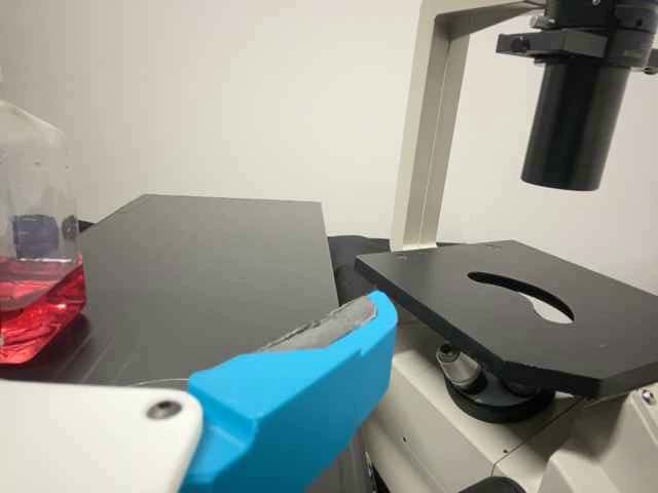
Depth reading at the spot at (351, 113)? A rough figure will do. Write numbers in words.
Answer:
Ninety-six centimetres.
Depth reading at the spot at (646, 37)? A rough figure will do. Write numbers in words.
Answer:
Twenty-three centimetres.
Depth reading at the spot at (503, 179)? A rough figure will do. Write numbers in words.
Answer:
One hundred one centimetres.
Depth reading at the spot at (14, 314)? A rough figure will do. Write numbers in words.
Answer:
Twenty-three centimetres.
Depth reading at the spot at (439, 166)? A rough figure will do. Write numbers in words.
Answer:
Forty-one centimetres.
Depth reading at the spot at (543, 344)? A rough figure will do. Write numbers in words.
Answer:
Twenty-five centimetres.
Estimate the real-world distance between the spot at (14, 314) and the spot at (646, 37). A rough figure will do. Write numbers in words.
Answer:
Thirty-six centimetres.
